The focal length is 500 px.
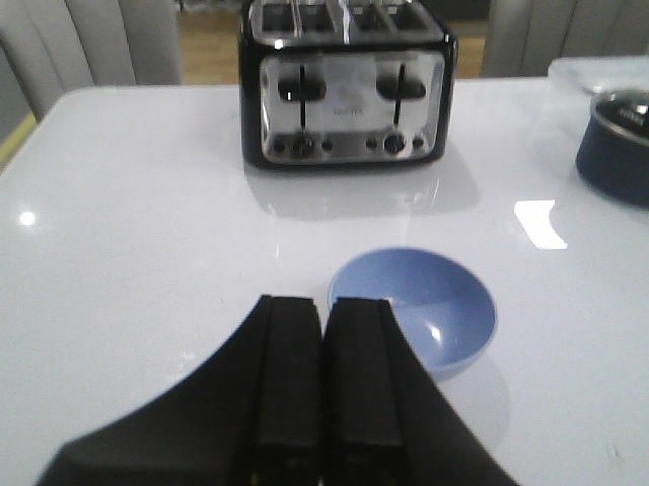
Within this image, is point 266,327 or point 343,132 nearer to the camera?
point 266,327

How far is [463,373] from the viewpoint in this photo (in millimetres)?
414

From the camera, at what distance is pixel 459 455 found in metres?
0.07

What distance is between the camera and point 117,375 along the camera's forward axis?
1.340 feet

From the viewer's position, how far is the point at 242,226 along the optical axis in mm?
560

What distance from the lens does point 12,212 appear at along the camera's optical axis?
1.881 ft

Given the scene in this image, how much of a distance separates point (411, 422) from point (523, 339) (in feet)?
1.33

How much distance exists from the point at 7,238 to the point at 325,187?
0.35 m

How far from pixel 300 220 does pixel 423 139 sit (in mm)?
189

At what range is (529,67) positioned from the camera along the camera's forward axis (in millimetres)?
1650

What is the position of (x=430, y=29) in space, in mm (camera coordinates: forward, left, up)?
(591, -124, 226)

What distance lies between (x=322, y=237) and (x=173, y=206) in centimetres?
18.4

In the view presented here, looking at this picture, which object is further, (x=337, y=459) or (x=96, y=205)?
(x=96, y=205)

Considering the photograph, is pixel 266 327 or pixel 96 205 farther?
pixel 96 205

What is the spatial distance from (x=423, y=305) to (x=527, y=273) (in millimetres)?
127

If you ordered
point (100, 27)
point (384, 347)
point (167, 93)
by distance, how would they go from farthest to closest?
point (100, 27) → point (167, 93) → point (384, 347)

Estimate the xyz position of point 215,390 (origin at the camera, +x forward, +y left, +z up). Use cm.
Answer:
(7.9, 1.7, -2.7)

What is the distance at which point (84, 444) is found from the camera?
64 mm

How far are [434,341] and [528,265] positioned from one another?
0.494 ft

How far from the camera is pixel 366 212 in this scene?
1.910 ft

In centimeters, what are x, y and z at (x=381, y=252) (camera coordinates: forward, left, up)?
(44.9, -5.1, -2.9)

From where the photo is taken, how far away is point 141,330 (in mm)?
444

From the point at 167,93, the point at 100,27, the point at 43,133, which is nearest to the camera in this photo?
the point at 43,133
